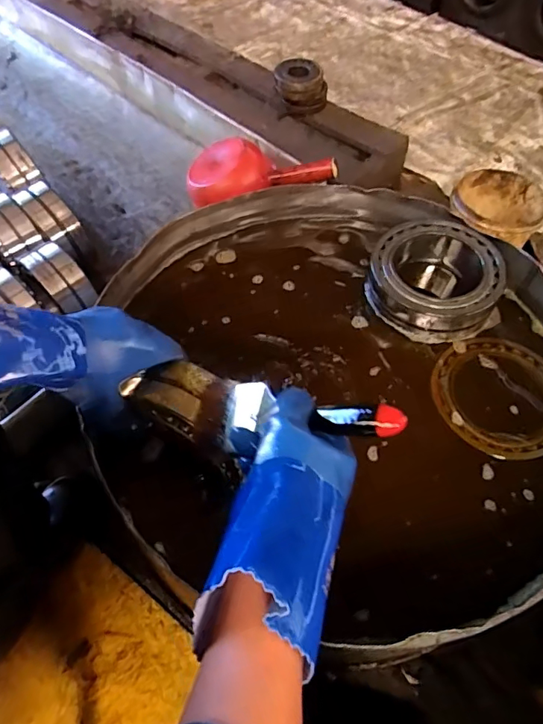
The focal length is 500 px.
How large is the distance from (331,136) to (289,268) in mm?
567

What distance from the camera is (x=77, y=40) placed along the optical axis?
1043 mm

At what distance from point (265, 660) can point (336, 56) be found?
4.798 ft

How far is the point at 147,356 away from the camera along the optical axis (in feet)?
1.483

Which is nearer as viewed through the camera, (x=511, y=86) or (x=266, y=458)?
(x=266, y=458)

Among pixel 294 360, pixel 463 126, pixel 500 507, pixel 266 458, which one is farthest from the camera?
pixel 463 126

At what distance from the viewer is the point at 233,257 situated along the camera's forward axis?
0.645 m

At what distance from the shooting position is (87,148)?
99.3 cm

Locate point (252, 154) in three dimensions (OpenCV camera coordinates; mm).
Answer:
(-31, -338, 812)

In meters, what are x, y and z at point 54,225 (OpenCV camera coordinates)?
(-0.331, -0.208, 0.761)

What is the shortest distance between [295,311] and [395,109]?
2.885 feet

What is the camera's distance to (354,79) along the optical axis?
1326mm

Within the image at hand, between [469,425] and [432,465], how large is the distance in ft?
0.211

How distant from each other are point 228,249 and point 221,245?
13 millimetres

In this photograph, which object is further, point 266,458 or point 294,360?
point 294,360

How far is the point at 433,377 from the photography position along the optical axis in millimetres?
565

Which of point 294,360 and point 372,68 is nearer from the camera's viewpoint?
point 294,360

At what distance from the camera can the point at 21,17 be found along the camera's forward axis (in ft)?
3.613

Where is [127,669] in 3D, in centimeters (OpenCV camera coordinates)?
(-18.5, 39.5, 63.9)

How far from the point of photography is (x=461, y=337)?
58.8 centimetres

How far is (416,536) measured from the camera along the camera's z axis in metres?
0.474

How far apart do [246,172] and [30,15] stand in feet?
2.306

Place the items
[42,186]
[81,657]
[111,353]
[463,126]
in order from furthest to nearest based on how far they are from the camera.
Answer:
[463,126] → [42,186] → [81,657] → [111,353]
